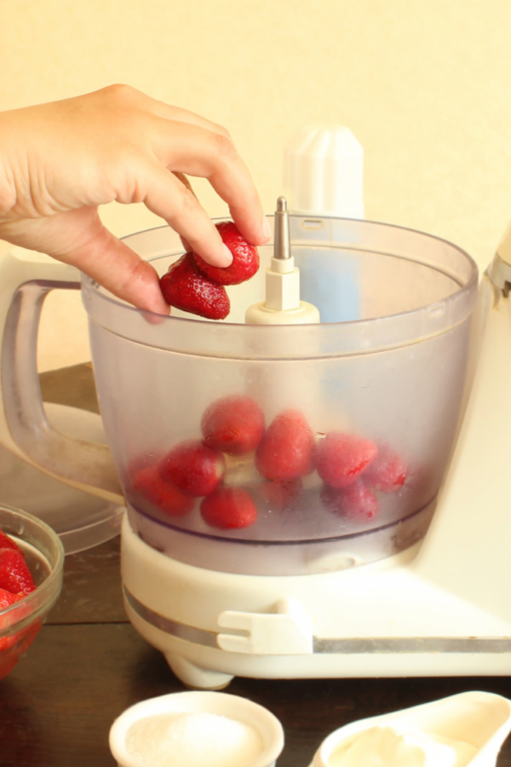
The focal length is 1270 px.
1. How far does the spot at (175, 373) sit from the frozen strawberry at pixel (286, 448)? [cm]
6.7
2. Report the depth value at the spot at (499, 491). [cm]
63.3
3. Estimate the distance that separates the spot at (499, 491) and the spot at (392, 254). [cm]
17.4
4. What's the camera's distance to the frozen strawberry at pixel (286, 448)? [cm]
62.7
5. What is the depth value of the spot at (175, 373)? [cm]
63.0
6. Which is further into the scene, the spot at (393, 379) or the spot at (392, 254)?
spot at (392, 254)
